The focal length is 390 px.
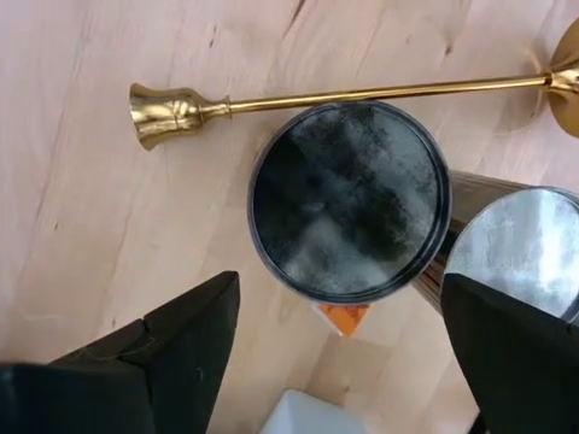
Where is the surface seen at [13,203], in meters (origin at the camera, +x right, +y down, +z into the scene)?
(-0.151, -0.008, 0.218)

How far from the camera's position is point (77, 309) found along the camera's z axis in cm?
23.6

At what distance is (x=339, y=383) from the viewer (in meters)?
0.271

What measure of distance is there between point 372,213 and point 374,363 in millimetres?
162

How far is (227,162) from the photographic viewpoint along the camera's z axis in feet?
0.741

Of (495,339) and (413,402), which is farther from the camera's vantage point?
(413,402)

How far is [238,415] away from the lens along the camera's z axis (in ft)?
0.875

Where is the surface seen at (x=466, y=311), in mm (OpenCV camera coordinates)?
(42, 22, 90)

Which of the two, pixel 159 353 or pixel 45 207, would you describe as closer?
pixel 159 353

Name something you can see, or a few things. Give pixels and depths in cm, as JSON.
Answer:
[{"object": "dark round tin", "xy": [349, 200], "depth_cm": 14.8}, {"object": "gold holder", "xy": [382, 89], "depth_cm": 20.2}, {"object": "silver lid", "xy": [526, 256], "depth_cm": 16.5}]

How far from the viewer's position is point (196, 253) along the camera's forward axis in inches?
9.32

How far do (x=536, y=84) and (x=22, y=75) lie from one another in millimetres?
268

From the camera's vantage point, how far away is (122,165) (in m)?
0.220

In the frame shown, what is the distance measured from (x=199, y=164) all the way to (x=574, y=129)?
215 millimetres

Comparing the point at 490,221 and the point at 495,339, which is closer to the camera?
the point at 495,339

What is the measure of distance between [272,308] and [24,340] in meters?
0.149

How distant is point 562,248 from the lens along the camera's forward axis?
167 millimetres

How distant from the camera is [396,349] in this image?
27.1 centimetres
